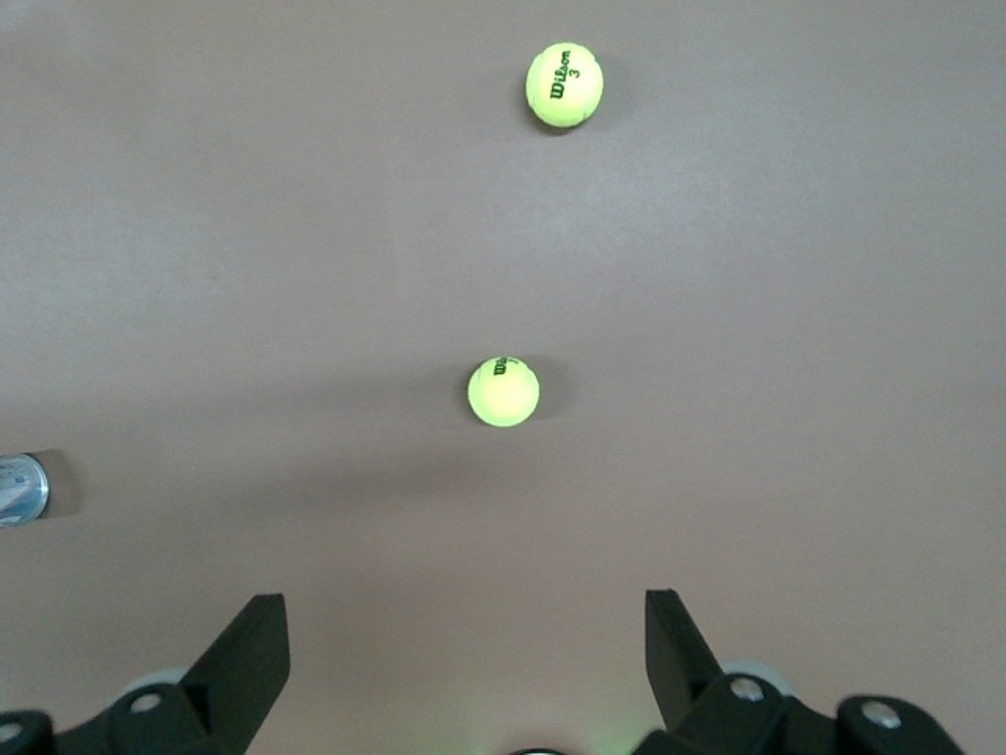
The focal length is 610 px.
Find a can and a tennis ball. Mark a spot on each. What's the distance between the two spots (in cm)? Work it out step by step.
Can: pixel (22, 475), depth ≈ 63.6 cm
Tennis ball: pixel (563, 74), depth ≈ 51.5 cm
Gap across the image ≈ 66.6 cm
Depth gap = 63.6 − 51.5 = 12.1 cm
Straight-line distance = √(gap across the image² + depth gap²) = √(66.6² + 12.1²) = 67.7 cm
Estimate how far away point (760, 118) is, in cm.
56.8
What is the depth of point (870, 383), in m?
0.611
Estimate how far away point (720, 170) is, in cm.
57.8
